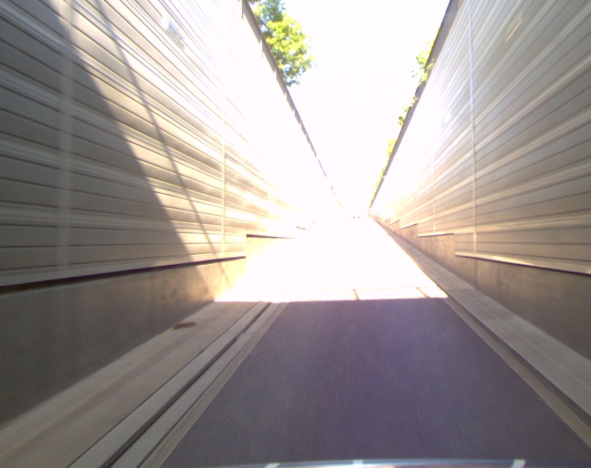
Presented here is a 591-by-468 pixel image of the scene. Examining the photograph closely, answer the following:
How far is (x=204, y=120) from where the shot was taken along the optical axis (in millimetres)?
8414

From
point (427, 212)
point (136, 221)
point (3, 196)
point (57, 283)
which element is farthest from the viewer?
point (427, 212)

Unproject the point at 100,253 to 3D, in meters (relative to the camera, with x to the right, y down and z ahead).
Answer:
(-1.93, 0.19, 5.19)

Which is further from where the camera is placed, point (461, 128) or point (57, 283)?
point (461, 128)

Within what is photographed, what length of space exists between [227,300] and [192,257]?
203 cm

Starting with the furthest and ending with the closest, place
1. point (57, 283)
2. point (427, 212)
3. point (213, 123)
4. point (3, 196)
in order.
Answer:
point (427, 212) > point (213, 123) > point (57, 283) > point (3, 196)

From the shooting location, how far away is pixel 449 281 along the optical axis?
10.5m

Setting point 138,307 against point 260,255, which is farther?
point 260,255

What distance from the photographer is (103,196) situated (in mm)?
5284

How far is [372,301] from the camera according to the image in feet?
29.2

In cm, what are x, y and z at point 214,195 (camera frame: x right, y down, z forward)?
(-138, -71, 886)

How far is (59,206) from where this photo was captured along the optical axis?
4.56 metres

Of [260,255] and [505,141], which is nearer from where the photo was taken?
[505,141]

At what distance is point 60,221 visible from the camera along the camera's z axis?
15.0ft

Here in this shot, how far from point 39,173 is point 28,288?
0.94 meters

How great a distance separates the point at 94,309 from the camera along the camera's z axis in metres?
5.14

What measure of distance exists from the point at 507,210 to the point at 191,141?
4982 mm

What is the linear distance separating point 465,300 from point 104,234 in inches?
237

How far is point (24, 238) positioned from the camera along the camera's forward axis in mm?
4112

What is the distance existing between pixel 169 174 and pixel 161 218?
2.22ft

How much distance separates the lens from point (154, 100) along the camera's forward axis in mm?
6466

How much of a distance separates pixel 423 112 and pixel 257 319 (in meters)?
10.5

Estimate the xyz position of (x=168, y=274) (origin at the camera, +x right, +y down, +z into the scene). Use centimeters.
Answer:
(-168, 55, 687)
